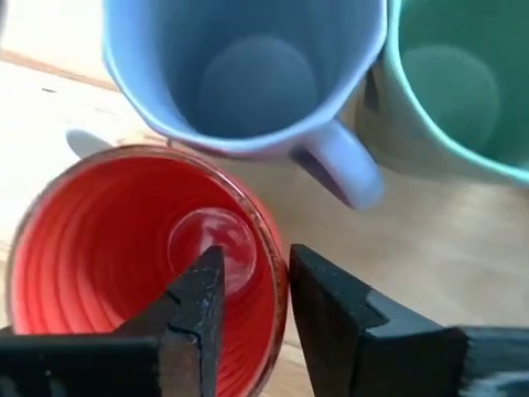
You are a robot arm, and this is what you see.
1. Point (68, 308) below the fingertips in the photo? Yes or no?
Yes.
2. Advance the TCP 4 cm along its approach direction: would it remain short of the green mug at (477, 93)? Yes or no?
Yes.
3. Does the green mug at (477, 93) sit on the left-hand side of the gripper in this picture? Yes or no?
No.
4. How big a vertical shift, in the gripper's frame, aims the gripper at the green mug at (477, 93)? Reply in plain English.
Just 4.3 cm up.
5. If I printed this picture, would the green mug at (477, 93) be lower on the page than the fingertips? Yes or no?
No.
